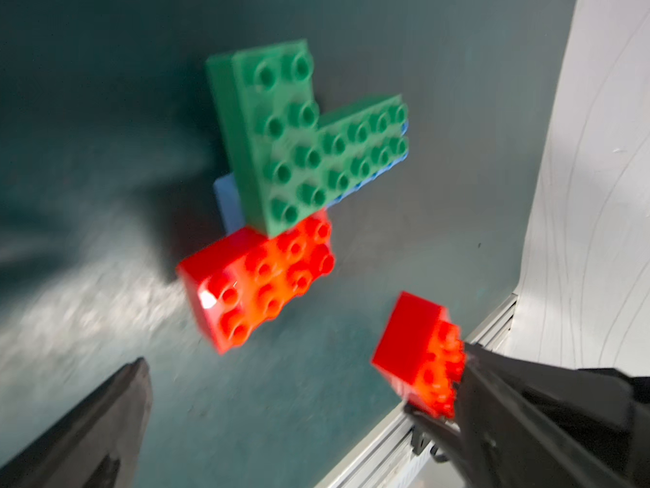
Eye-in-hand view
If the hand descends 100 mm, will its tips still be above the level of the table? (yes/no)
no

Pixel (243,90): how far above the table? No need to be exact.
37 mm

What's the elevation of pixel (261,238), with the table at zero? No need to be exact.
35 mm

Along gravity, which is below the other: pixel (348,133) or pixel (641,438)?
pixel (348,133)

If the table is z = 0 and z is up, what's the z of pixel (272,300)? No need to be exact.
40 mm

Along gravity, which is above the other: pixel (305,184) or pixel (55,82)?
pixel (305,184)

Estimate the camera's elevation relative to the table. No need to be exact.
130 mm

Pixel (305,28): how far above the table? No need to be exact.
0 mm

